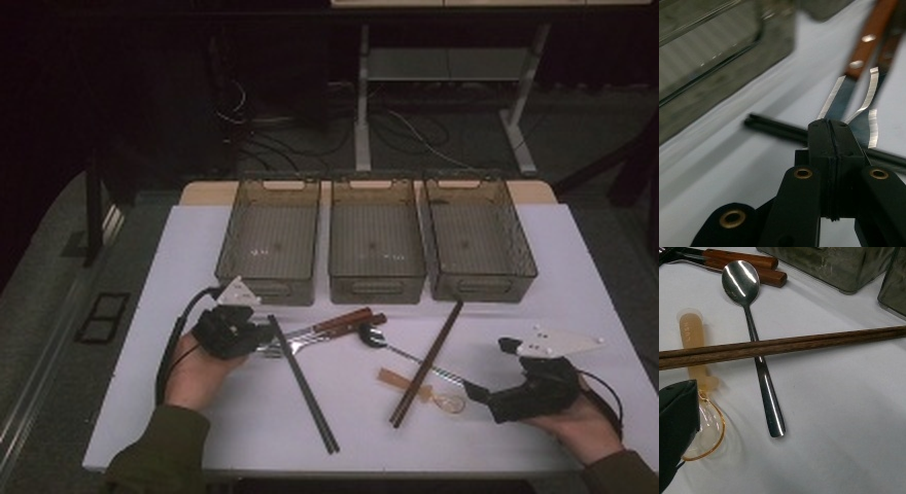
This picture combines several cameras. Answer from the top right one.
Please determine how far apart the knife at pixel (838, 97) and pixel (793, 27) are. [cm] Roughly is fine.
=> Estimated: 6 centimetres.
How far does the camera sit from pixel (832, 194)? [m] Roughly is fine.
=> About 0.08 metres.
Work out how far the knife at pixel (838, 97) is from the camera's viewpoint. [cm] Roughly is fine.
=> About 15 centimetres from the camera.
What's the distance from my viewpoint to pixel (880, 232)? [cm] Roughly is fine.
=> Pixel (880, 232) sits about 6 centimetres away.
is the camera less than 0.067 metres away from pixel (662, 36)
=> No
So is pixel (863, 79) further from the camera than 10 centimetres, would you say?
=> Yes
